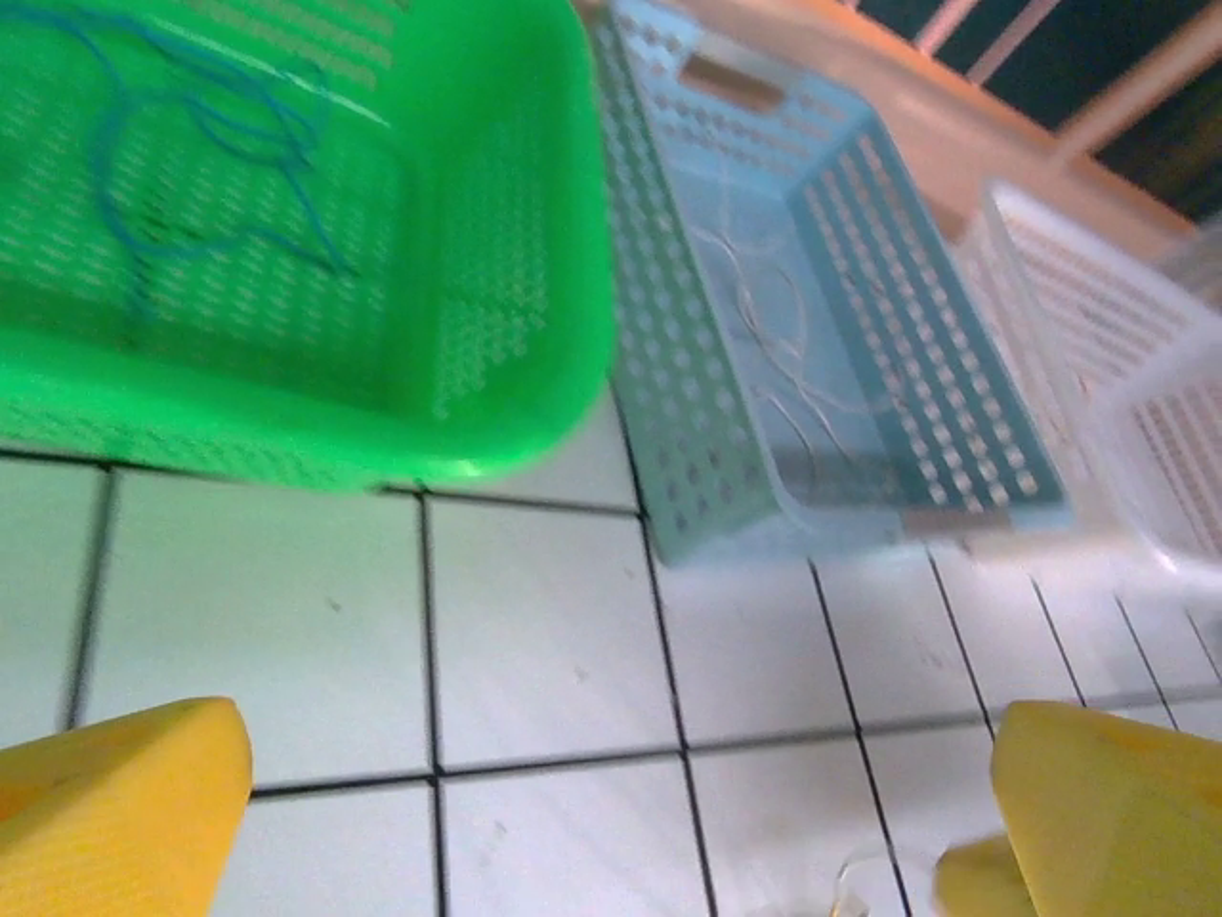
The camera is 0.251 m above the work surface.
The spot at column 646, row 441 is 0.016 m above the work surface.
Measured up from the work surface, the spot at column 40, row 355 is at 0.096 m.
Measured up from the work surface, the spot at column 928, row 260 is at 0.073 m.
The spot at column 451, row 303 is 0.026 m above the work surface.
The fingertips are 0.167 m off the work surface.
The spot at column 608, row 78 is 0.063 m above the work surface.
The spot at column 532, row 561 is 0.000 m above the work surface.
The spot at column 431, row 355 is 0.016 m above the work surface.
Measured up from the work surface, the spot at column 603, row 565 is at 0.000 m.
